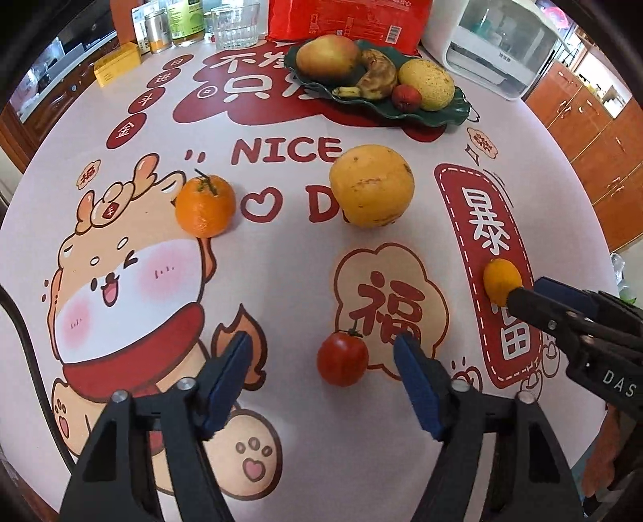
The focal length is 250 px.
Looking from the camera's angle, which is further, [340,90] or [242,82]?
[242,82]

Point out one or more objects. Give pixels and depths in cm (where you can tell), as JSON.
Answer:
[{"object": "white appliance", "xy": [498, 52]}, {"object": "red package", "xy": [345, 20]}, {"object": "yellow box", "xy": [117, 68]}, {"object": "big yellow fruit", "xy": [371, 185], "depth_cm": 12.4}, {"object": "glass", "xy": [235, 24]}, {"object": "small red tomato", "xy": [342, 358], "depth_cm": 11.7}]

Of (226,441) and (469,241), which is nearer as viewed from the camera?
(226,441)

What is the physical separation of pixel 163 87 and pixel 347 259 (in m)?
0.342

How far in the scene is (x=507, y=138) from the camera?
26.1 centimetres

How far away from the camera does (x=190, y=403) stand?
63 millimetres

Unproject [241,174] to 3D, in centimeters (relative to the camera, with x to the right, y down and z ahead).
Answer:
(-6.0, -7.5, 17.1)

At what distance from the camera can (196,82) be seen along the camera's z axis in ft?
0.715

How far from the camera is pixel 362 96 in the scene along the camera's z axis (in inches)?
7.88

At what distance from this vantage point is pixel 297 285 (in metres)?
0.148

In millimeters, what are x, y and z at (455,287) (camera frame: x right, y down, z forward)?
(99, 11, 161)

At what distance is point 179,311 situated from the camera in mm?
133

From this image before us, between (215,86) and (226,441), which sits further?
(215,86)

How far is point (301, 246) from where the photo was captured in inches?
6.17

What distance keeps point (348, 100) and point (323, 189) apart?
114 millimetres

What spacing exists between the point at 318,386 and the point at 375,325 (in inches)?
1.98

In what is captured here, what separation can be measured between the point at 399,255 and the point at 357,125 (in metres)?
0.138

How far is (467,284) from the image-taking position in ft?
0.534
